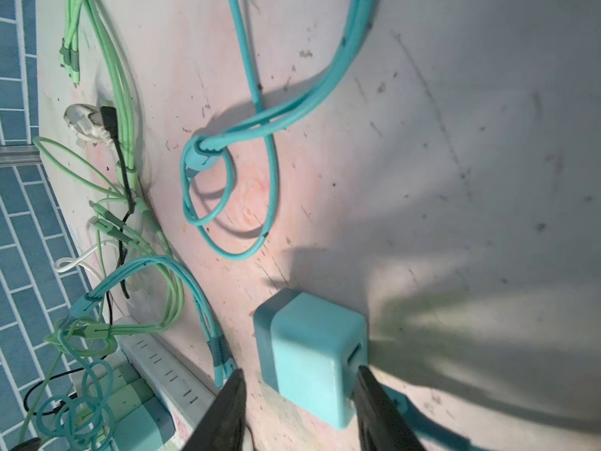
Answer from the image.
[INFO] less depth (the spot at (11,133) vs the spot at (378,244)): the spot at (378,244)
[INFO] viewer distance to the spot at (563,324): 6.7 cm
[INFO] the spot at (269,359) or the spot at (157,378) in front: the spot at (269,359)
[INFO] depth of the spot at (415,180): 8.2 cm
